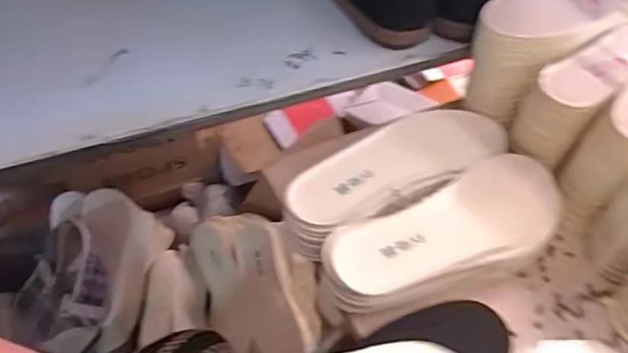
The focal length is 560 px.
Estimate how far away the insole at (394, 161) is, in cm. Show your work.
Endpoints: (286, 206), (495, 121)
True size ≈ 22.4 cm
Size in pixels = √((495 - 286)² + (206 - 121)²) = 226 px
Depth = focal length · true size / size in pixels = 560 · 22.4 / 226 = 55.5 cm
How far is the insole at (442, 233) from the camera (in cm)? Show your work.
Endpoints: (324, 258), (560, 193)
True size ≈ 22.1 cm
Size in pixels = √((560 - 324)² + (258 - 193)²) = 245 px
Depth = focal length · true size / size in pixels = 560 · 22.1 / 245 = 50.5 cm
